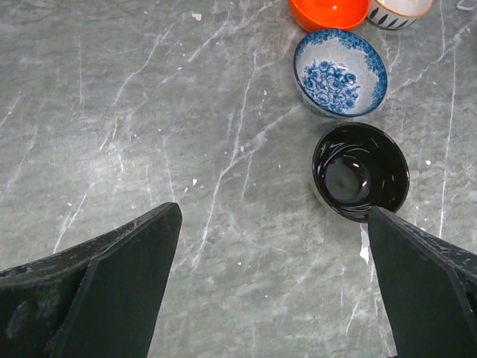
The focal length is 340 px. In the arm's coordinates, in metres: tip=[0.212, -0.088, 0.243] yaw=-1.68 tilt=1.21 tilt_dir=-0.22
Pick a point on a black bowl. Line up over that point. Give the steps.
Black bowl: at (359, 166)
Spot straight below the gripper: (220, 253)
Error right in the picture ~ 0.158 m
Error up in the picture ~ 0.106 m
Picture right, in the arm's axes = (cos(yaw), sin(yaw)) = (cos(-1.68), sin(-1.68)) = (-0.109, -0.994)
Picture up, in the arm's axes = (-sin(yaw), cos(yaw)) = (0.994, -0.109)
Move = error right * picture right + error up * picture up = 0.158 * (-0.109, -0.994) + 0.106 * (0.994, -0.109) = (0.088, -0.169) m
Target = tip + move = (0.212, -0.088) + (0.088, -0.169) = (0.300, -0.257) m
Distance to move = sqrt(0.088**2 + (-0.169)**2) = 0.191 m
Lined up before moving (within 0.02 m)? 0.191 >= 0.02, so no
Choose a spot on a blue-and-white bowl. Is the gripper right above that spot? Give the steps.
Blue-and-white bowl: at (340, 71)
Spot straight below the gripper: (220, 253)
Error right in the picture ~ 0.142 m
Error up in the picture ~ 0.238 m
Picture right, in the arm's axes = (cos(yaw), sin(yaw)) = (cos(-1.68), sin(-1.68)) = (-0.109, -0.994)
Picture up, in the arm's axes = (-sin(yaw), cos(yaw)) = (0.994, -0.109)
Move = error right * picture right + error up * picture up = 0.142 * (-0.109, -0.994) + 0.238 * (0.994, -0.109) = (0.221, -0.167) m
Target = tip + move = (0.212, -0.088) + (0.221, -0.167) = (0.433, -0.255) m
Distance to move = sqrt(0.221**2 + (-0.167)**2) = 0.277 m
Lined up (within 0.02 m)? 0.277 >= 0.02, so no
